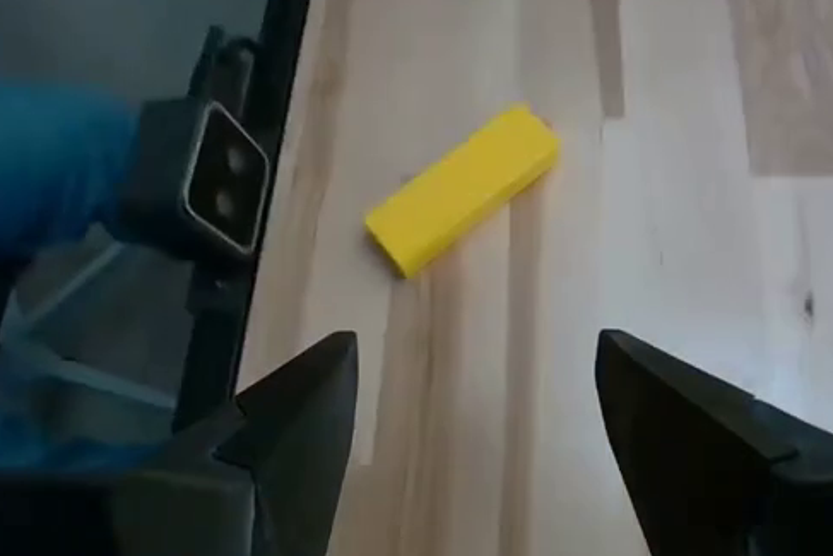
how much further does the gripper need to advance to be level with the yellow block
Answer in centimeters. Answer: 10.2cm
